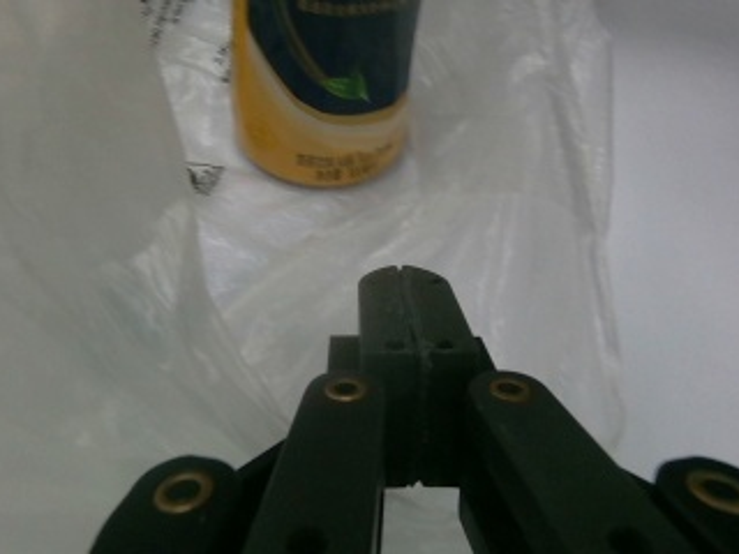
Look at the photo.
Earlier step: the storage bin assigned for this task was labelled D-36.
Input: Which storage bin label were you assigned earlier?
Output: Bin D-36.
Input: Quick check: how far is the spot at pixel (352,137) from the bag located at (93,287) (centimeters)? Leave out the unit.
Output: 8.4
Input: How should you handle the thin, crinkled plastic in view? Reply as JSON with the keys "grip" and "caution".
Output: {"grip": "pinch a loose fold gently between the fingertips", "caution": "lift slowly so it does not tear or drag other items along"}
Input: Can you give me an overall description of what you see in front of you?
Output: A yellow container with a dark blue label and a green leaf design is partly visible at the top, resting on crinkled, see-through white plastic. The plastic lies on a pale surface, and my black gripper with brass-coloured rings at its joints points toward the container from the bottom.
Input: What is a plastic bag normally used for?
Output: It is normally used for carrying or holding items.
